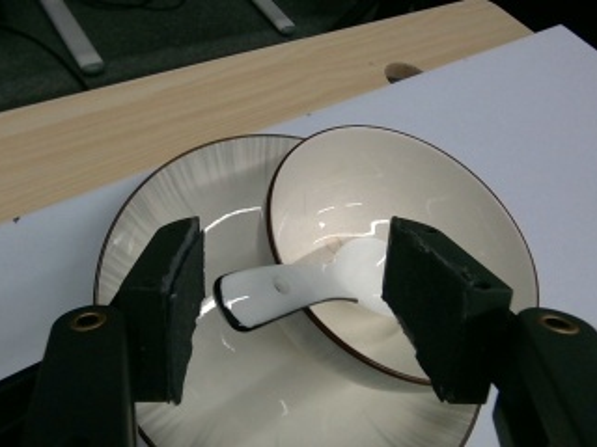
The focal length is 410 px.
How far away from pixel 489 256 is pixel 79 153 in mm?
240

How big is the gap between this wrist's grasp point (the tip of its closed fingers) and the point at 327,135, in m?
0.081

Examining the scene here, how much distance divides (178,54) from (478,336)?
1.438 meters

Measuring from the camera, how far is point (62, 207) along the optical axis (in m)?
0.202

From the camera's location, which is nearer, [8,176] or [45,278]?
[45,278]

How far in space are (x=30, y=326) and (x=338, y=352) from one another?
0.450 ft

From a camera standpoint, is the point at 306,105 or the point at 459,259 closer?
the point at 459,259

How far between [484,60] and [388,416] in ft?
1.219

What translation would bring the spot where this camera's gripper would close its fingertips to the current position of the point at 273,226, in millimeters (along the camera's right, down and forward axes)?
(-8, -7, 30)

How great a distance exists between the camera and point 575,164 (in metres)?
0.369

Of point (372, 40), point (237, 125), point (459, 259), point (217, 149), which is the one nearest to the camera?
point (459, 259)

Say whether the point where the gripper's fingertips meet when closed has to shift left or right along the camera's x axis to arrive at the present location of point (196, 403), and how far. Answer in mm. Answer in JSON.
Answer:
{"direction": "left", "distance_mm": 41}

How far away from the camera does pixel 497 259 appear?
0.605 feet

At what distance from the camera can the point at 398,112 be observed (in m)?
0.329

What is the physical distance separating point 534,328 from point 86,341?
0.071 m

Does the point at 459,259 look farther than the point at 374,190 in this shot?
No

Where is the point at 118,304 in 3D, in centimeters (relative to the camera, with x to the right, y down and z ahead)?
(-3.2, 1.4, 6.8)

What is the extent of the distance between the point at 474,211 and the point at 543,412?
0.486 ft

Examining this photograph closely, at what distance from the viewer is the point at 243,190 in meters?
0.226

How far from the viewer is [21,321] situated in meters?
0.169

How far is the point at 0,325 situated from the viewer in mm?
166

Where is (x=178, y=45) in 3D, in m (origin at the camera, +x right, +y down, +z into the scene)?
(-0.410, -0.606, 1.340)

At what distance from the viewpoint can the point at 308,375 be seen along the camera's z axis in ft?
0.620

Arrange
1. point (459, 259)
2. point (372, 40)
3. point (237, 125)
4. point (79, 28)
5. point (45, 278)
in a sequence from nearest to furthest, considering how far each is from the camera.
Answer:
1. point (459, 259)
2. point (45, 278)
3. point (237, 125)
4. point (372, 40)
5. point (79, 28)

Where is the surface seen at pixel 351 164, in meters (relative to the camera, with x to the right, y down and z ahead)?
(0.025, -0.028, 0.196)

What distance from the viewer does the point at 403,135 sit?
19.5 cm

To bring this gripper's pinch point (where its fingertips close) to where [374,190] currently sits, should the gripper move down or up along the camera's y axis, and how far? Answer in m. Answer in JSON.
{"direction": "up", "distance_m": 0.024}
